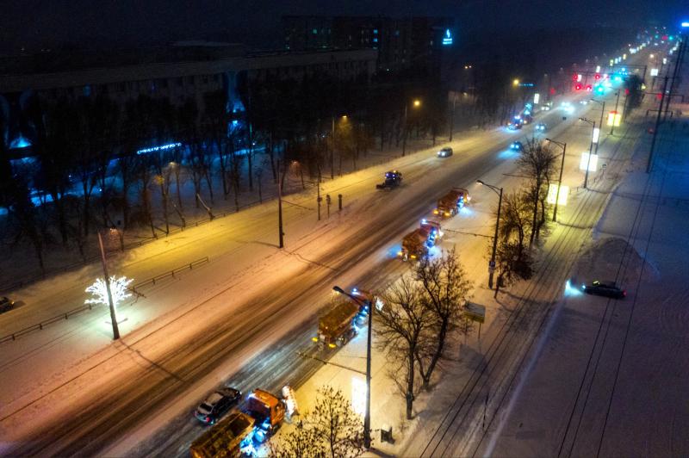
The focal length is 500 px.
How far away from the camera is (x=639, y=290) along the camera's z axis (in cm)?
3428

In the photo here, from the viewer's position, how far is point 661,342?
28766 millimetres

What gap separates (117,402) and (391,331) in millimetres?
13675

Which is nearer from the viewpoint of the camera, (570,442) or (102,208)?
(570,442)

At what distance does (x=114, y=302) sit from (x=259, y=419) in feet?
47.2

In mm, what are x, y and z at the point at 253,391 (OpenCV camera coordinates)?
(-4271, 7632, 23688)

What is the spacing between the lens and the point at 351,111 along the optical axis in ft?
231

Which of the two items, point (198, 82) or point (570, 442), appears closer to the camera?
point (570, 442)

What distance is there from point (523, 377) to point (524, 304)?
26.0 ft

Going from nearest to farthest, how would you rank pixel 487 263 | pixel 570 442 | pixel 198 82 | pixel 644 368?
pixel 570 442, pixel 644 368, pixel 487 263, pixel 198 82

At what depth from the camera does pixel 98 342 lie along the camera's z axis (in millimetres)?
28250

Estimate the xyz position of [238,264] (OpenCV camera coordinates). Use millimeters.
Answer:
(-7878, 2669, 37625)

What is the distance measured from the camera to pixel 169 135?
50.6 meters

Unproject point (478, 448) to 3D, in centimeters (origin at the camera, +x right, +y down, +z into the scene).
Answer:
(569, 931, 2139)

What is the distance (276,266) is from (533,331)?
1824 cm

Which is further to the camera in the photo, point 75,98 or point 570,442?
point 75,98

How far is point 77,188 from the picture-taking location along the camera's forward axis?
51438mm

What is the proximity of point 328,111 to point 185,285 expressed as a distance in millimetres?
37985

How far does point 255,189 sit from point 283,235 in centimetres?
1561

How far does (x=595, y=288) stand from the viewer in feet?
110

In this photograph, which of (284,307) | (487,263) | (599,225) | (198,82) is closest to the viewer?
(284,307)

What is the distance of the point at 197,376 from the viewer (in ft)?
84.0

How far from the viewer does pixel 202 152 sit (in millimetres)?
50875
